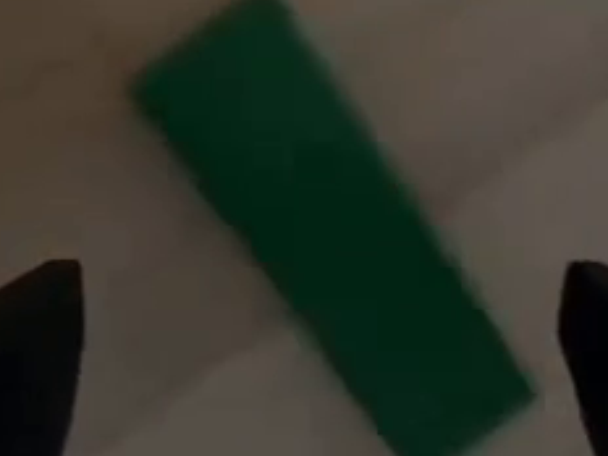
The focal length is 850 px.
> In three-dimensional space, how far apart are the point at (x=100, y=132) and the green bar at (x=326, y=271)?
1.6 inches.
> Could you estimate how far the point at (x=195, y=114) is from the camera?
4.8 inches.
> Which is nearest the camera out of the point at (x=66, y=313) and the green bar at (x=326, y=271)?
The point at (x=66, y=313).
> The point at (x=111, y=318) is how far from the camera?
5.1 inches.
